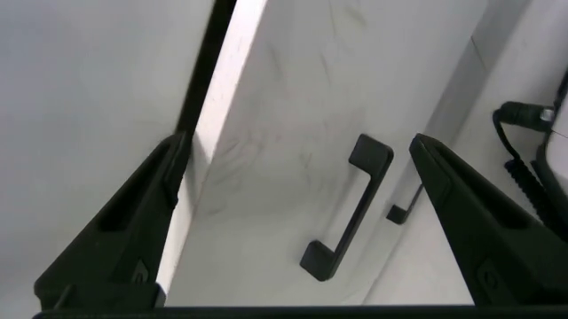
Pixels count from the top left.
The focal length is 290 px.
distance from camera to the spot at pixel [97, 230]?
3.0 in
Find the distance between the spot at pixel [76, 275] and the camera.
2.5 in
I need the actual distance from the spot at pixel [97, 230] to the spot at pixel [76, 275], not the on-screen one.
0.5 in
